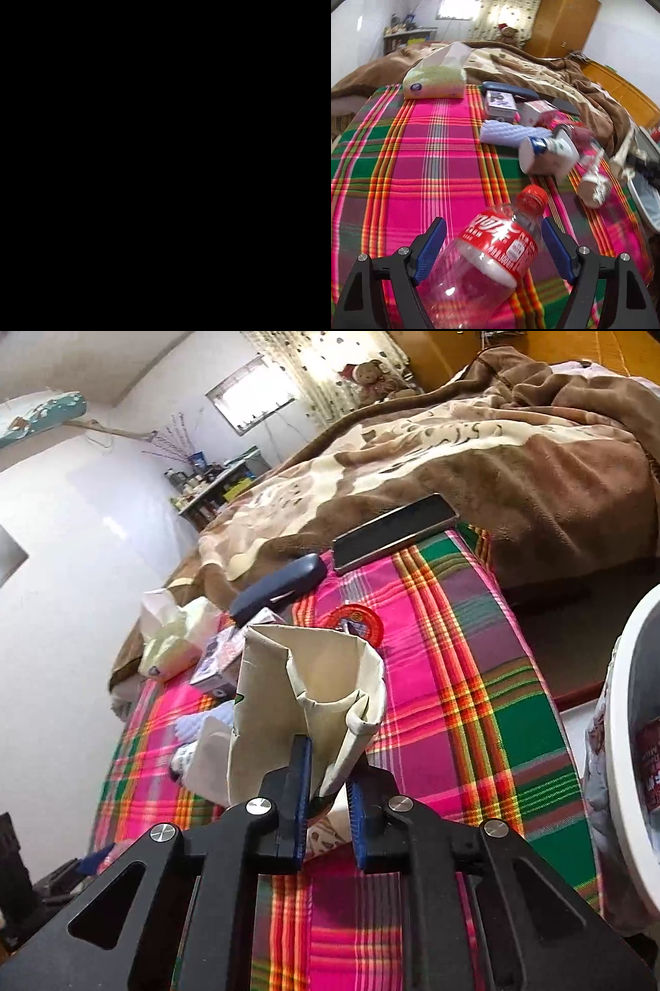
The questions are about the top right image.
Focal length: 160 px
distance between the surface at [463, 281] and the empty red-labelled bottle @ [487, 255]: 2.4 cm
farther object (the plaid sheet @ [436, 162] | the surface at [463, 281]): The plaid sheet @ [436, 162]
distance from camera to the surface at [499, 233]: 9.7 cm
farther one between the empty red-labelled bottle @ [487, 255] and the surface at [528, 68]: The surface at [528, 68]
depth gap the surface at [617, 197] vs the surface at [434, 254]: 15.3 cm
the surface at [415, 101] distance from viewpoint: 27.7 cm
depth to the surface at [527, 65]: 102.4 cm
